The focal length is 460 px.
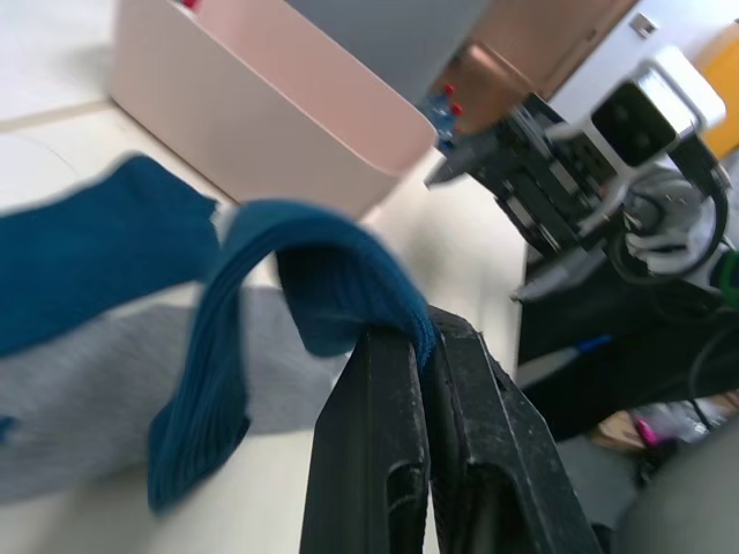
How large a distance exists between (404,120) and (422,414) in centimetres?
40.3

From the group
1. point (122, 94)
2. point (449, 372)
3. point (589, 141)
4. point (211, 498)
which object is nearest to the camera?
point (449, 372)

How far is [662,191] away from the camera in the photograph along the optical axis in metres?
0.310

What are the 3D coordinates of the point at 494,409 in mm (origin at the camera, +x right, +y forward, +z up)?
(17, 63, -19)

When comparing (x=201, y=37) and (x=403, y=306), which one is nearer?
(x=403, y=306)

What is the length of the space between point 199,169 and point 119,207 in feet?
0.272

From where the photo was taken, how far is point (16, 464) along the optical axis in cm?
16.7

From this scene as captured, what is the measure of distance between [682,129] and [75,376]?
0.309 meters

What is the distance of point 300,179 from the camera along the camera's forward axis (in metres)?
0.325

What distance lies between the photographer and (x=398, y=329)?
0.247 feet

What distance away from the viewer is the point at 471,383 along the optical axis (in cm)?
6.6

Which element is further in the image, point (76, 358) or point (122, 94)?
point (122, 94)

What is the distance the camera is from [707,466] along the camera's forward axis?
315mm

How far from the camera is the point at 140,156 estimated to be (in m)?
0.310

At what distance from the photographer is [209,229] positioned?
1.013 feet

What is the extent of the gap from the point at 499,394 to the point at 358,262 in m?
0.031

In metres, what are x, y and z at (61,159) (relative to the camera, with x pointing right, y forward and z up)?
(-0.195, 0.283, 0.072)

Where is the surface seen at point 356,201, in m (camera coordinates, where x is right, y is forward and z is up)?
(-0.010, 0.320, 0.052)

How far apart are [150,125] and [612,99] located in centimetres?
31.3

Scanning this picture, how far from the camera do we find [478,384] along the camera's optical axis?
66 millimetres

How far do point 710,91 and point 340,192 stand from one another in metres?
0.219

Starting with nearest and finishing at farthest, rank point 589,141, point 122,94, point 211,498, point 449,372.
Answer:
point 449,372 < point 211,498 < point 589,141 < point 122,94

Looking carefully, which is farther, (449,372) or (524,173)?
(524,173)
